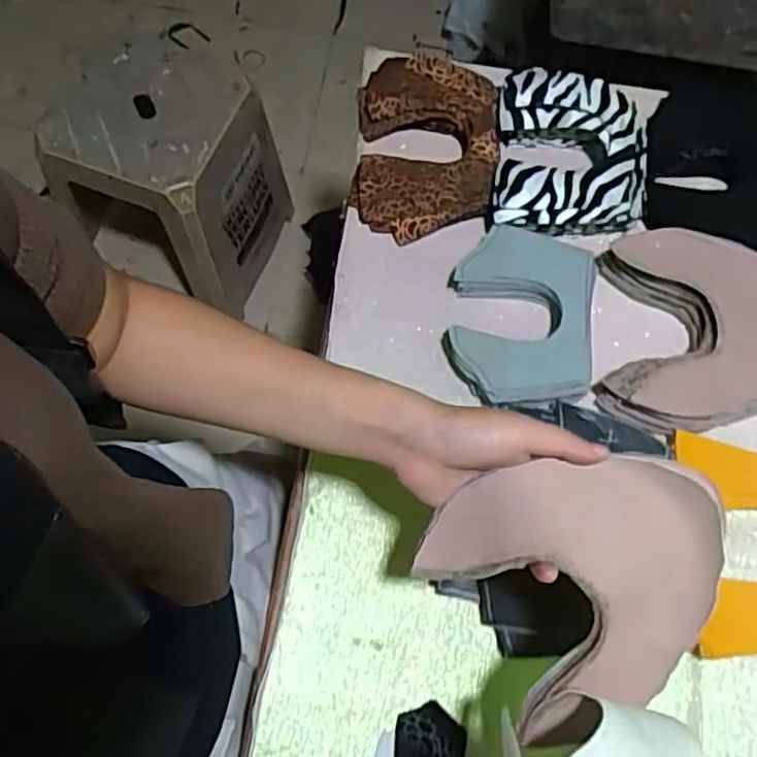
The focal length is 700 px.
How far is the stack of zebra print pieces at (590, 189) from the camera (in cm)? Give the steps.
Edge pixels: (563, 70), (563, 235)
Real size: about 15.5 cm
Apparent size = 235 - 70 = 165 px
Depth = focal length * real size / apparent size = 700 * 15.5 / 165 = 65.8 cm
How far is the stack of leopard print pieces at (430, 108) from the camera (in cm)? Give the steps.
Edge pixels: (413, 55), (413, 242)
Real size: about 17.9 cm
Apparent size = 242 - 55 = 187 px
Depth = focal length * real size / apparent size = 700 * 17.9 / 187 = 67.0 cm
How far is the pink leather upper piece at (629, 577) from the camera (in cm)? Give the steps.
Edge pixels: (410, 573), (721, 573)
Real size: about 17.4 cm
Apparent size = 721 - 410 = 311 px
Depth = focal length * real size / apparent size = 700 * 17.4 / 311 = 39.2 cm
